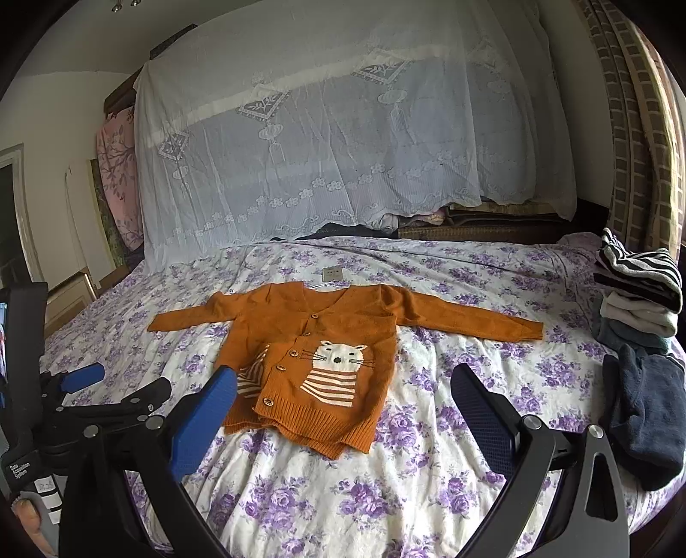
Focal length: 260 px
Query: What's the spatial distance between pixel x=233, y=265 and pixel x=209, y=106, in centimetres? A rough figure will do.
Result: About 70 centimetres, straight-line.
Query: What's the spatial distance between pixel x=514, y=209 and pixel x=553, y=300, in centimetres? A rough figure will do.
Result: About 48 centimetres, straight-line.
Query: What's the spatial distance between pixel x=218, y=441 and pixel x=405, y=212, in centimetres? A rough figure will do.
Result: About 85 centimetres, straight-line.
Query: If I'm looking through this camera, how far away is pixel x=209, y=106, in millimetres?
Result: The depth is 782 millimetres.
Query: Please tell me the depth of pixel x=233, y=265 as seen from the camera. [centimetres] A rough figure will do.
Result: Pixel x=233, y=265 sits about 86 centimetres away.
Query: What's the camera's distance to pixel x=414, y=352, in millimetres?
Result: Its depth is about 385 millimetres.
